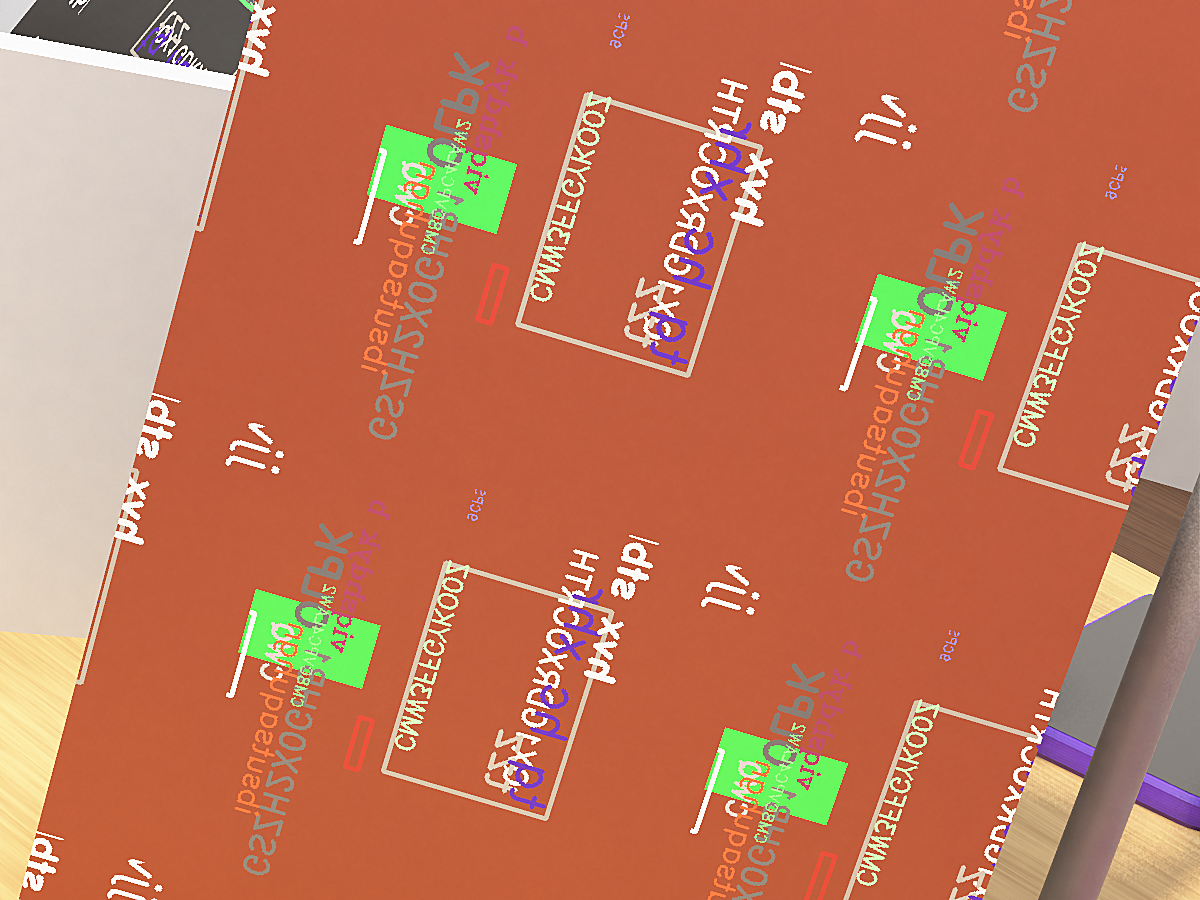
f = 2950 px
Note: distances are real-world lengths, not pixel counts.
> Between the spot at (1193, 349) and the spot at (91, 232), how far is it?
312.6 cm
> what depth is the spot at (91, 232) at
57.9 cm
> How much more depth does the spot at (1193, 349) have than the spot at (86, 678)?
311.1 cm
